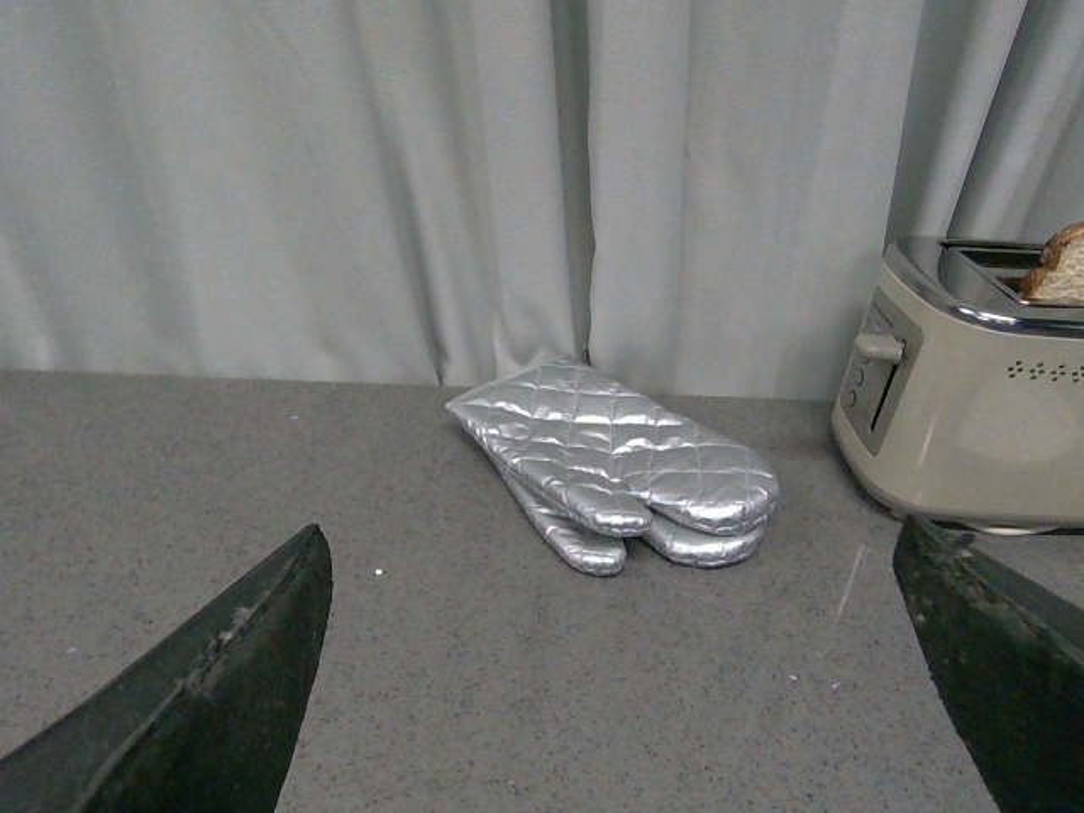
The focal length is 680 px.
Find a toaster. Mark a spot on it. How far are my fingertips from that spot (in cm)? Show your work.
Where the fingertips would meet: pixel (609, 539), depth ≈ 10.2 cm
Toaster: pixel (957, 414), depth ≈ 47.3 cm
Ahead = object depth - fingertip depth = 47.3 - 10.2 = 37.1 cm
Right of the fingertips ≈ 28.3 cm
Down from the fingertips ≈ -2.0 cm
Total distance = √(ahead² + right² + down²) = √(37.1² + 28.3² + (-2.0)²) = 46.7 cm
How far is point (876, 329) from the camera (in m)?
0.524
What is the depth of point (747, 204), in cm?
58.7
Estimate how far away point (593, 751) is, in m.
0.369
